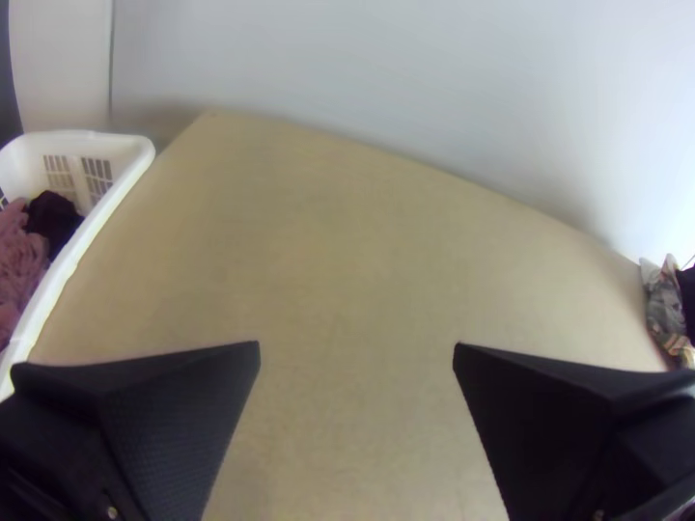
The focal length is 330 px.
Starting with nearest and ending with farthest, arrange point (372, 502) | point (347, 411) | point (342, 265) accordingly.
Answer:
point (372, 502) < point (347, 411) < point (342, 265)

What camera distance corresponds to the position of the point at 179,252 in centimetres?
32.1

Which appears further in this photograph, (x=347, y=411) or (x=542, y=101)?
(x=542, y=101)

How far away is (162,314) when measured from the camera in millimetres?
273

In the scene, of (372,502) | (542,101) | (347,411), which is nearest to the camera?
(372,502)

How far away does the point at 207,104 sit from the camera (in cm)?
64.4

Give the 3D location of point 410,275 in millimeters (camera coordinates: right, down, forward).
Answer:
(74, 18, 387)

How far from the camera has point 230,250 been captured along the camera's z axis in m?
0.342

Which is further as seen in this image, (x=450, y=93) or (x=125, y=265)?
(x=450, y=93)

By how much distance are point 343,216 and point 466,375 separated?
343mm

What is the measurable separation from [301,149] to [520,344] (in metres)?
0.424

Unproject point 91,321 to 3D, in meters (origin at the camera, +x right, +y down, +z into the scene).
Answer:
(-0.242, 0.056, 0.242)

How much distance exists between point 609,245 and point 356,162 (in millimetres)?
812

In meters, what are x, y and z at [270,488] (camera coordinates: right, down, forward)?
(-0.060, 0.174, 0.206)

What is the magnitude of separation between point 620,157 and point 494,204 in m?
0.412

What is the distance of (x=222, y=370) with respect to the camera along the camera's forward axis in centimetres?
8.1

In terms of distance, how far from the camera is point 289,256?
358mm

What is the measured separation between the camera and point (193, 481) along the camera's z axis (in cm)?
6.1

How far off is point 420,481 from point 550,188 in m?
0.720

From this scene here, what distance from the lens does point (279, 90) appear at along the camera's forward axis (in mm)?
611

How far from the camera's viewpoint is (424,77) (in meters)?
0.557

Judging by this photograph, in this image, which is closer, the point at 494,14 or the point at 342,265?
the point at 342,265

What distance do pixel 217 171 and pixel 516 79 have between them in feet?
1.853
